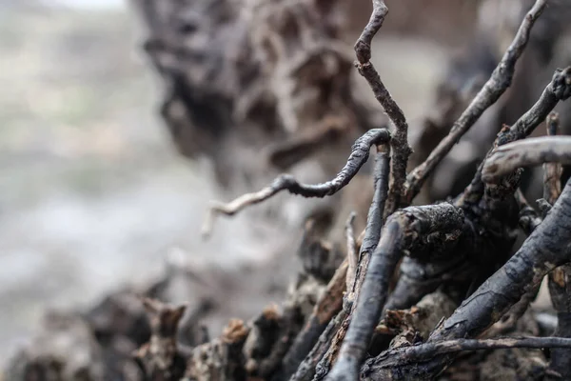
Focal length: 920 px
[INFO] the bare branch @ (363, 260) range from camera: 50 centimeters.
